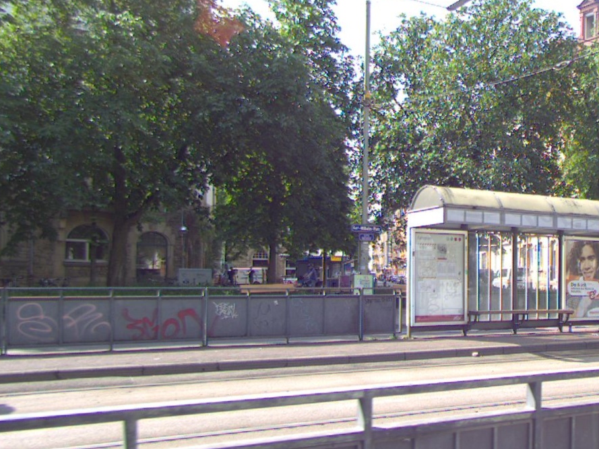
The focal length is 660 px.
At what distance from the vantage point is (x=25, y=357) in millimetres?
9821

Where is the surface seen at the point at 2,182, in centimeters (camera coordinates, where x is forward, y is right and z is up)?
(2219, -864, 115)

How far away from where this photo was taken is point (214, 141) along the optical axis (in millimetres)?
23597

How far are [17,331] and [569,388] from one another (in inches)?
317

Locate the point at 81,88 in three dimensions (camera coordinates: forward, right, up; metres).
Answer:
(19.78, -5.70, 3.50)

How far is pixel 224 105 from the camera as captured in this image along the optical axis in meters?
20.3

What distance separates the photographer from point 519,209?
1237cm

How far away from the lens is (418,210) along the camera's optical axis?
12548 mm

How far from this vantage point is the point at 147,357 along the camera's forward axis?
981cm

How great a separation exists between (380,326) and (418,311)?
0.90 meters

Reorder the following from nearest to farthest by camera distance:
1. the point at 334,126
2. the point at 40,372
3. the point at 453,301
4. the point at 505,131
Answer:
1. the point at 40,372
2. the point at 453,301
3. the point at 334,126
4. the point at 505,131

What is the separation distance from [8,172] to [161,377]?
606 inches

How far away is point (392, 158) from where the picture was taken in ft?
88.2

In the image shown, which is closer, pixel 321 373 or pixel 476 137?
pixel 321 373

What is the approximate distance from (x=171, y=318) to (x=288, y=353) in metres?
2.35

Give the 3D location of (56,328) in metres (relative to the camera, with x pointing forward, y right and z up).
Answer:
(11.00, -3.59, -1.54)

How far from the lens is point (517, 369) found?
29.4ft

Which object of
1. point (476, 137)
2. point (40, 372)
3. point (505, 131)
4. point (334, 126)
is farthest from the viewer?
point (505, 131)

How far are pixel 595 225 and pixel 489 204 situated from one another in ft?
9.03

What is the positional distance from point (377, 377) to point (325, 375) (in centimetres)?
69

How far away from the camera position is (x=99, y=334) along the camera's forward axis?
1119cm

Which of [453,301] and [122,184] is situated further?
[122,184]
